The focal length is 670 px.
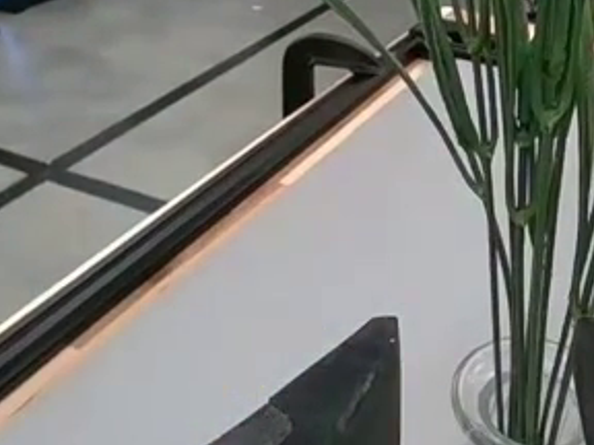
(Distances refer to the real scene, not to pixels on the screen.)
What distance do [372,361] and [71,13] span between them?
349.0cm

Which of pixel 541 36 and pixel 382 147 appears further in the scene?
pixel 382 147

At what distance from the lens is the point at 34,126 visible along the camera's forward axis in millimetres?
2420

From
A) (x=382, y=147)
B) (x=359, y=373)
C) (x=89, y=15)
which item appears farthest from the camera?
(x=89, y=15)

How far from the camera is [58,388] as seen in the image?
1.217ft

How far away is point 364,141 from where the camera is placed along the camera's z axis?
0.58 metres

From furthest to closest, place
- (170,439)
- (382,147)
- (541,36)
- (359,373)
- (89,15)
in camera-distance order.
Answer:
(89,15) → (382,147) → (170,439) → (541,36) → (359,373)

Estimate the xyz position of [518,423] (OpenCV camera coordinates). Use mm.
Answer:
(61, 56, 175)

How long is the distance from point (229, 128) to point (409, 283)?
6.570ft

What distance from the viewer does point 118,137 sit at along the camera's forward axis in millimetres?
2355

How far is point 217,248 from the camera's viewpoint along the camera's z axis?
465 millimetres

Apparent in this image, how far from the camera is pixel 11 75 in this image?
108.48 inches

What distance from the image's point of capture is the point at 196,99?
2560mm

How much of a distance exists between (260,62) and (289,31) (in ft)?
1.22

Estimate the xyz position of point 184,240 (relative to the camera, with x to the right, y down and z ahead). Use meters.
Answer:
(-0.071, 0.012, 0.465)

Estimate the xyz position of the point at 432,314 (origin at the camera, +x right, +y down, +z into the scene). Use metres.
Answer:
(0.084, 0.057, 0.405)

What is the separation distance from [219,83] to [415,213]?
227.3 centimetres

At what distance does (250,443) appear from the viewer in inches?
2.64

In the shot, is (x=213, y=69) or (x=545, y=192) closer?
(x=545, y=192)

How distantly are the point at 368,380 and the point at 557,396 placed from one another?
0.379 ft

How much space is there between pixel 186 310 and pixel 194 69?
8.129 feet

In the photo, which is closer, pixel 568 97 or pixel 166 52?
pixel 568 97

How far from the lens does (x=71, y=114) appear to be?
2.49m
